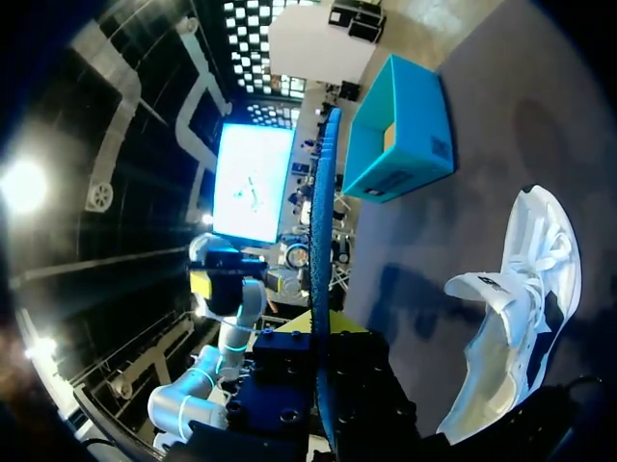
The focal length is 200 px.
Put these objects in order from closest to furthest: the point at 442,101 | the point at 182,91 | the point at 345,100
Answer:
the point at 442,101, the point at 182,91, the point at 345,100

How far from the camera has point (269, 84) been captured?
4633 millimetres

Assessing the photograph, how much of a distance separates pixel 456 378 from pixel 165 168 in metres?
5.21

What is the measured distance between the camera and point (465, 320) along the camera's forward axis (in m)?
0.24

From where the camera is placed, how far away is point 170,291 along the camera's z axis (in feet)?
13.29

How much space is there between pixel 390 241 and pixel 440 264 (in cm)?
23.2

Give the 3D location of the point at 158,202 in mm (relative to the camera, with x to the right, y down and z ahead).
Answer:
(-3665, -767, 3421)

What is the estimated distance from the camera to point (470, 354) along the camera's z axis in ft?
0.41

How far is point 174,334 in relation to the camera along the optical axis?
406.9 centimetres

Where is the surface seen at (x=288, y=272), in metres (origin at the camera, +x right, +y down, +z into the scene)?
(-0.532, 0.580, 3.188)

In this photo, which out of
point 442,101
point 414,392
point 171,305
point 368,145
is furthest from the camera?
point 171,305

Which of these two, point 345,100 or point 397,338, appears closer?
point 397,338

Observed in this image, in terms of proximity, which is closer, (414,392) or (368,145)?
(414,392)

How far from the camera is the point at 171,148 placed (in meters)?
3.37

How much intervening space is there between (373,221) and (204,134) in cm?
562.8

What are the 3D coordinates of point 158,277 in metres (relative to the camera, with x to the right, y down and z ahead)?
(-3.934, 0.989, 3.648)

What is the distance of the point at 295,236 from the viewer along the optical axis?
11.955 feet

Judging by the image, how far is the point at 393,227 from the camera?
1.848 ft

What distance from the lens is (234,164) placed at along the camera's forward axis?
5.030 feet

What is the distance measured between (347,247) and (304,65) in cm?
473.5

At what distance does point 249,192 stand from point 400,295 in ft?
5.07

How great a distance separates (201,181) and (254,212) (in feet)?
14.02

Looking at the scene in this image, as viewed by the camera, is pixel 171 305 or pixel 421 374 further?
pixel 171 305
